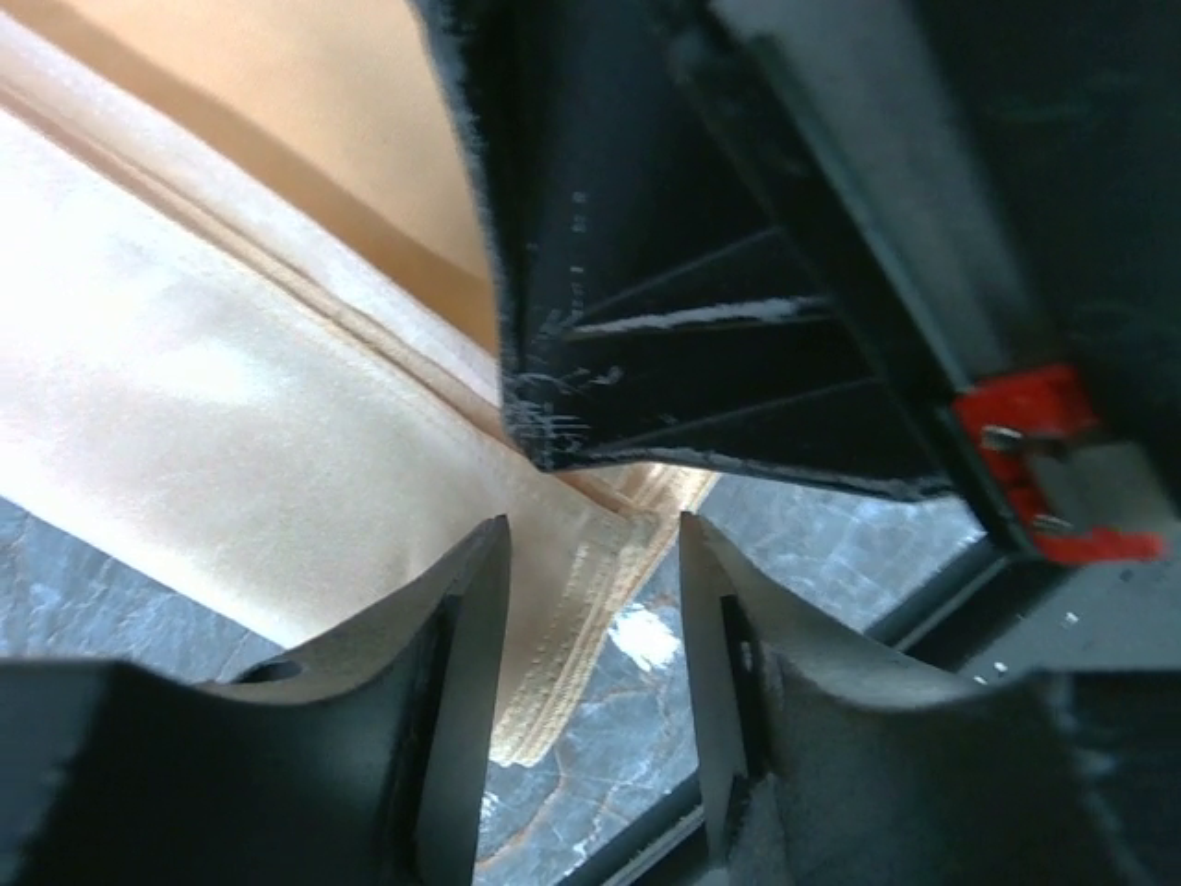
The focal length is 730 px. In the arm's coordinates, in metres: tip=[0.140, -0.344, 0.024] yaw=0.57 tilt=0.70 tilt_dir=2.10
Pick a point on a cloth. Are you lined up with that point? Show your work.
Cloth: pixel (235, 407)
Spot straight below the gripper: (592, 526)
Gap right in the image: about -0.073 m
Gap up in the image: about 0.028 m
Image right, in the arm's axes = (cos(yaw), sin(yaw)) = (cos(0.57), sin(0.57)) = (0.842, 0.540)
Image up, in the arm's axes = (-sin(yaw), cos(yaw)) = (-0.540, 0.842)
Move = gap right * image right + gap up * image up = -0.073 * (0.842, 0.540) + 0.028 * (-0.540, 0.842) = (-0.077, -0.016) m
Target = tip + move = (0.140, -0.344) + (-0.077, -0.016) = (0.063, -0.360) m
Length of the move = sqrt((-0.077)^2 + (-0.016)^2) = 0.079 m
Lined up (within 0.02 m)? 0.079 >= 0.02, so no
